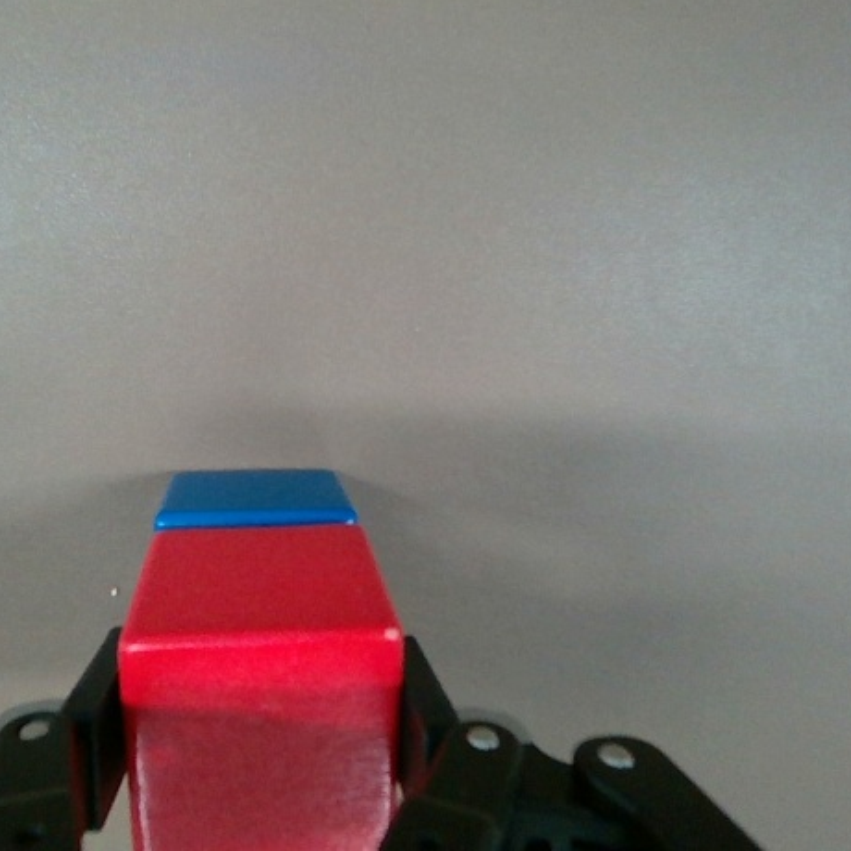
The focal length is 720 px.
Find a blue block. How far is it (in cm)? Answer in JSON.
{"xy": [243, 498], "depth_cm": 19.0}
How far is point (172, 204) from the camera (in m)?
0.208
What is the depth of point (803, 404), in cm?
23.3
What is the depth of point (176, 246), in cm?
21.0
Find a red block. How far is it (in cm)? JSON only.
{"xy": [263, 642], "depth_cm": 12.6}
